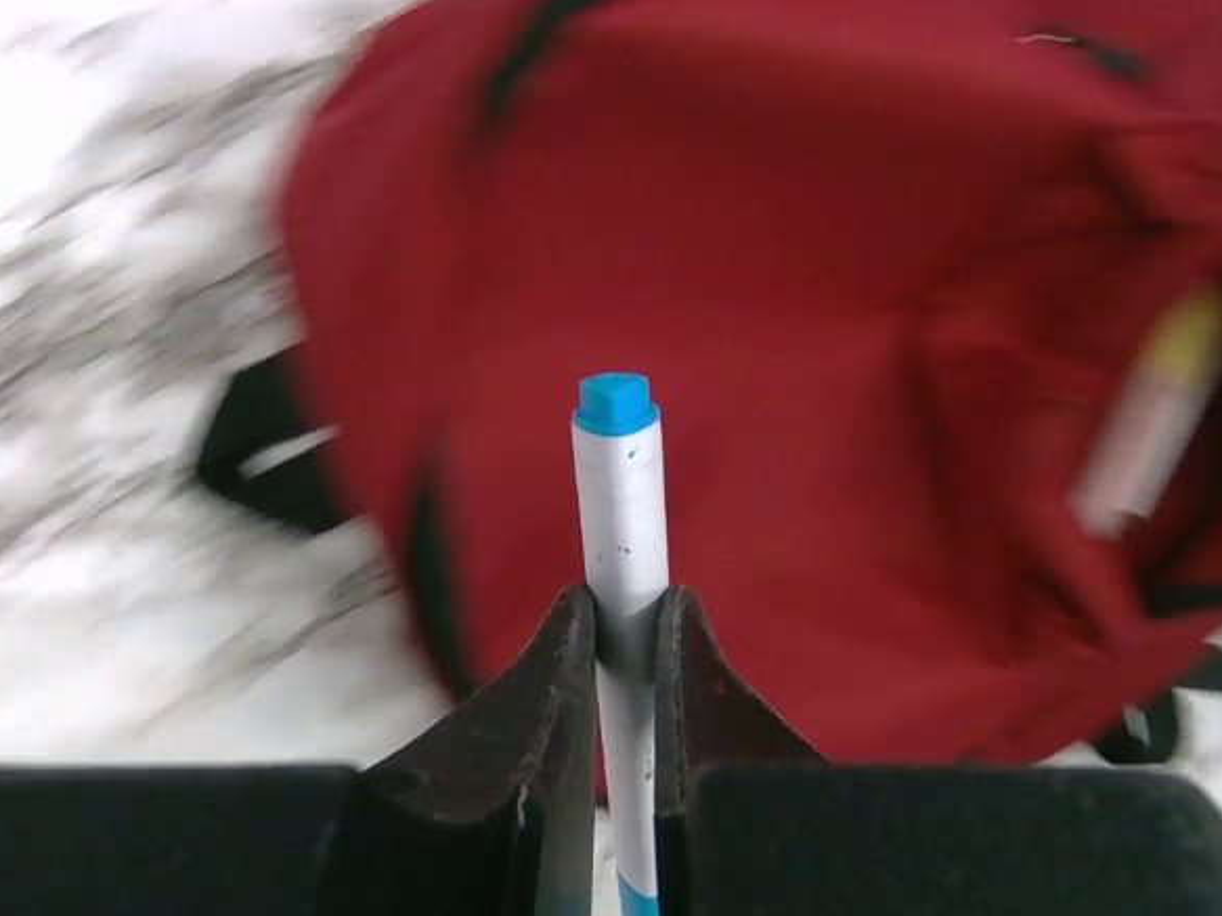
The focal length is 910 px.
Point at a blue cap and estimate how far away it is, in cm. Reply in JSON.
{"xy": [615, 411], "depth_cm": 12.7}
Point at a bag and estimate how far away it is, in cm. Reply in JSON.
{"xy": [856, 202], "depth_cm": 26.7}
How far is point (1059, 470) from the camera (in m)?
0.29
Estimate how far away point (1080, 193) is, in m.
0.27
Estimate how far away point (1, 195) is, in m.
0.25
